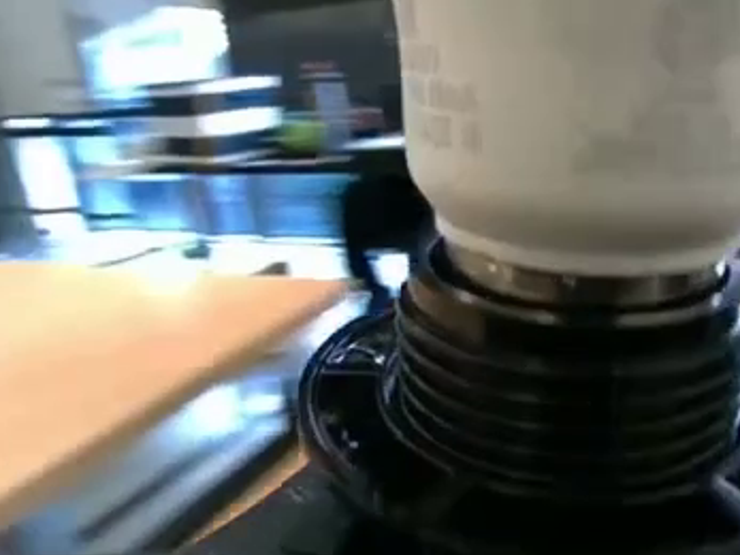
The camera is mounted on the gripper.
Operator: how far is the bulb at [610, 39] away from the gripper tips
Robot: The straight-line distance between the gripper tips and the bulb at [610, 39] is 6.9cm.
